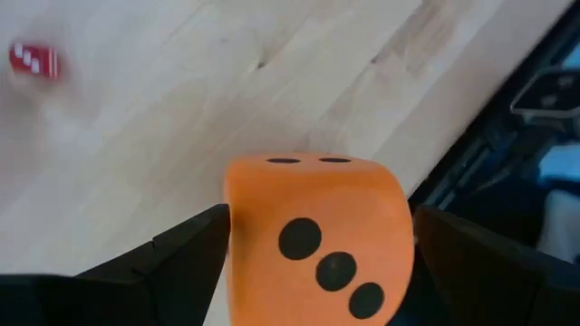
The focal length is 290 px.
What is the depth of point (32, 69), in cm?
12.9
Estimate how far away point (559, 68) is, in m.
0.207
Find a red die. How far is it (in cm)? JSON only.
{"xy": [34, 60], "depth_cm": 12.9}
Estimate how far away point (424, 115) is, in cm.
21.3
